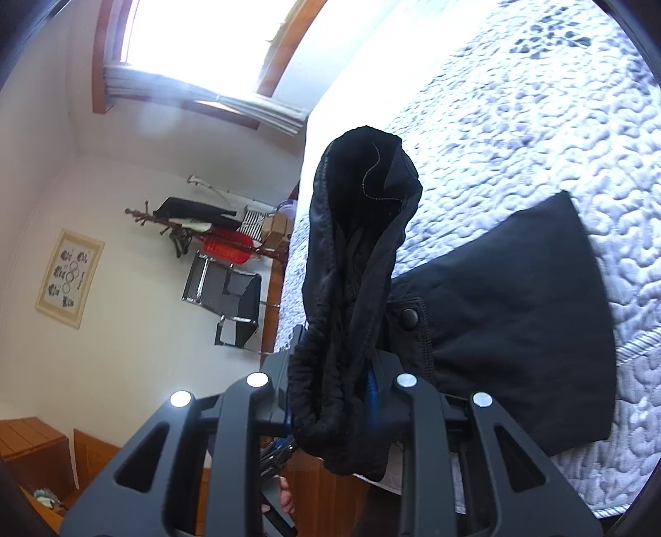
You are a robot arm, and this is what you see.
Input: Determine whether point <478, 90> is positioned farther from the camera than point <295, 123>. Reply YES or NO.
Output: NO
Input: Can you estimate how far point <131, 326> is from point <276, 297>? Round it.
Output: 4 feet
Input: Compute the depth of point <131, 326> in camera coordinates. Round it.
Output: 5 feet
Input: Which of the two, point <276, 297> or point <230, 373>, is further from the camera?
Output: point <276, 297>
